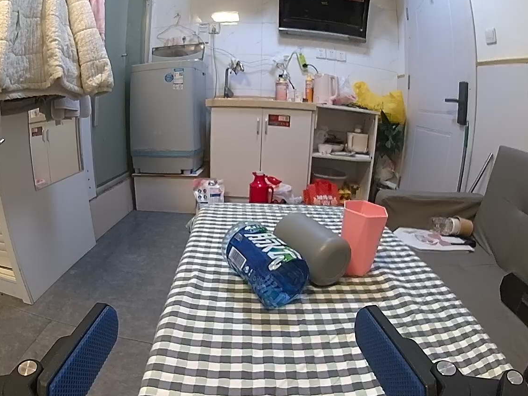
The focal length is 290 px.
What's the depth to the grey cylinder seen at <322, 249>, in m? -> 0.346 metres
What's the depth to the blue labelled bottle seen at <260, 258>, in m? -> 0.318 metres
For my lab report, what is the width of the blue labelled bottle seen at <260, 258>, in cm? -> 6.1 centimetres
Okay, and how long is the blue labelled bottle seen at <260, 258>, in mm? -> 119 millimetres
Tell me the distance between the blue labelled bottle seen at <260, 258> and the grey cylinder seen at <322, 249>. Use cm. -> 8.5 centimetres
